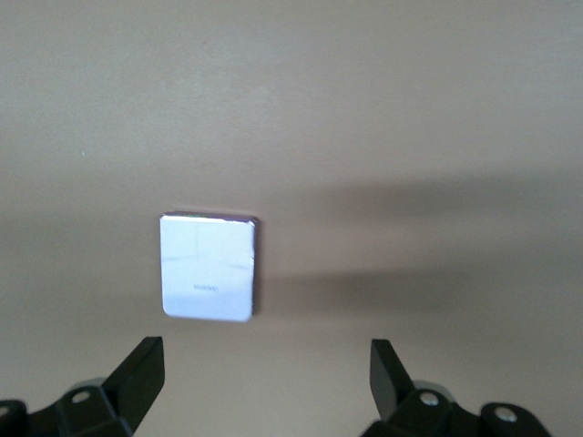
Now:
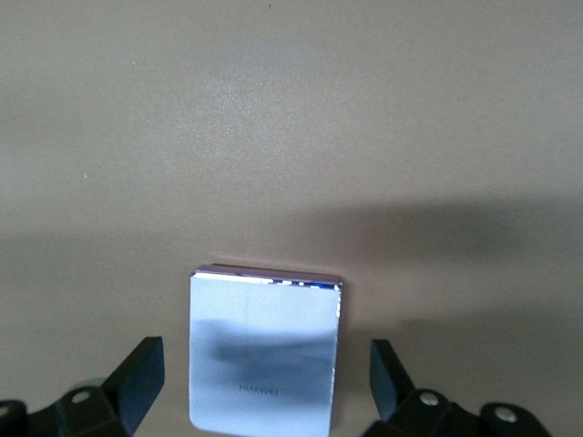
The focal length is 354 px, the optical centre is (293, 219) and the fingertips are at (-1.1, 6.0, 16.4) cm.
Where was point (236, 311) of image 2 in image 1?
[190, 240]
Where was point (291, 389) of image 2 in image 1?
[226, 286]
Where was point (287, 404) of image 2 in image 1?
[224, 296]
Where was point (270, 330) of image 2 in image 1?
[211, 251]
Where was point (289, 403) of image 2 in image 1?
[225, 296]
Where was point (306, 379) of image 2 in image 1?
[235, 280]
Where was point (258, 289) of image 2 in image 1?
[203, 225]
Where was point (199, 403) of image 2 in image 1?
[169, 298]
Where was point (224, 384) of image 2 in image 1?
[184, 286]
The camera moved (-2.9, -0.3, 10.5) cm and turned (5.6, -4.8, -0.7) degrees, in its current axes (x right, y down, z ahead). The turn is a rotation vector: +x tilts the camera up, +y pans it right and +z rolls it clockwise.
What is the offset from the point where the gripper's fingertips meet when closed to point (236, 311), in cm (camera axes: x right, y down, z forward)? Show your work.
Same point in image 1: (190, 240)
Lens distortion: small
Without the rotation = (190, 240) rotated by (-5.6, 4.8, 0.7) degrees = (220, 273)
Disparity in y = 273 - 311 = -38 px
Pixels from centre = 273 - 219 = 54 px
Depth = (focal length × move down - pixels from centre × move ahead) / disparity = (354 × (-0.3) - 54 × 10.5) / (-38) = (-106.2 - 567) / (-38) = -673.2 / (-38) = 17.7 cm
Right of the camera = (x - centre x) × depth / focal length = (236 - 293) × 17.7 / 354 = -2.9 cm
Down from the camera = (y - centre y) × depth / focal length = (311 - 219) × 17.7 / 354 = 4.6 cm
From the fingertips = (right, down, depth) - fingertips = (-2.9, 4.6, 17.7) - (-1.1, 6.0, 16.4) = (-1.8, -1.4, 1.3) cm
Is that point where the fingertips would close? maybe
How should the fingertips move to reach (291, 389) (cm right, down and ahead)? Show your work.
Same point in image 1: (226, 286)
Lens distortion: small
Without the rotation = (226, 286) rotated by (-5.6, 4.8, 0.7) degrees = (254, 321)
Disparity in y = 321 - 389 = -68 px
Pixels from centre = 321 - 219 = 102 px
Depth = (focal length × move down - pixels from centre × move ahead) / disparity = (354 × (-0.3) - 102 × 10.5) / (-68) = (-106.2 - 1071) / (-68) = -1177.2 / (-68) = 17.3 cm
Right of the camera = (x - centre x) × depth / focal length = (291 - 293) × 17.3 / 354 = -0.1 cm
Down from the camera = (y - centre y) × depth / focal length = (389 - 219) × 17.3 / 354 = 8.3 cm
From the fingertips = (right, down, depth) - fingertips = (-0.1, 8.3, 17.3) - (-1.1, 6.0, 16.4) = (1.0, 2.3, 0.9) cm
Is that point where the fingertips would close? no
